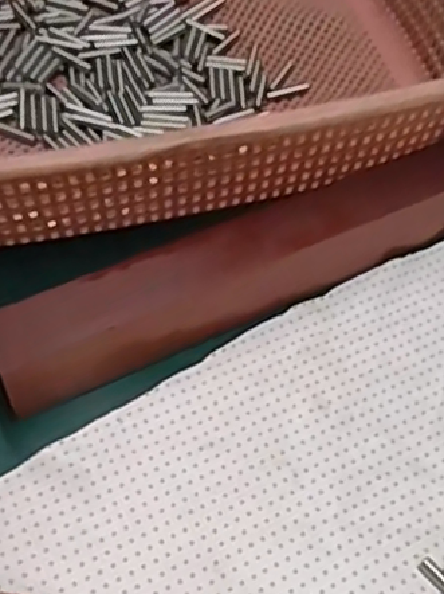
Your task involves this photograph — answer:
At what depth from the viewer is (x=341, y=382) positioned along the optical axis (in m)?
0.31

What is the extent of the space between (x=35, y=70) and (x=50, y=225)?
0.368ft

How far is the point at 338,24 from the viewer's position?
1.414 ft

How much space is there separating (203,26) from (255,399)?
8.81 inches

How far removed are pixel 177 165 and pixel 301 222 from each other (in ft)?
0.17

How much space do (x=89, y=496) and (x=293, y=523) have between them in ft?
0.24

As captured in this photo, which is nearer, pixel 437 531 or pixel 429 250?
pixel 437 531

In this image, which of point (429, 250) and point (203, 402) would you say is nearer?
point (203, 402)

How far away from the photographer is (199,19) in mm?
430

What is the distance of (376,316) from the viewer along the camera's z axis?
331 mm

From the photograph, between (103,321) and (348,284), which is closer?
(103,321)

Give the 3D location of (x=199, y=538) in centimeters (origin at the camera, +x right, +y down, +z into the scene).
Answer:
(-0.8, 8.6, 27.3)

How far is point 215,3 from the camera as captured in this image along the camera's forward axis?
0.44m

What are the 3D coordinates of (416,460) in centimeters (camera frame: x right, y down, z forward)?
(7.5, 6.3, 29.4)

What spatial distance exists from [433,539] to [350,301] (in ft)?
0.34

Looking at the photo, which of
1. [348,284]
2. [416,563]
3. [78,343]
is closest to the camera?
[416,563]

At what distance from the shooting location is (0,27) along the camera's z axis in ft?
1.36

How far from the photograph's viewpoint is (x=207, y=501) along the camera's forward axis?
0.921 feet

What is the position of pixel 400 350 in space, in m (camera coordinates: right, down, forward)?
(0.075, 0.022, 0.323)

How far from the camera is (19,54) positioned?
0.40 metres

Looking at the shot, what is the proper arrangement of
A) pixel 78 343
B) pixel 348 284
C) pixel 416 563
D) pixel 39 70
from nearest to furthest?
pixel 416 563, pixel 78 343, pixel 348 284, pixel 39 70

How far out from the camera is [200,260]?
0.978 ft

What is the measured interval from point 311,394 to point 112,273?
0.305 feet
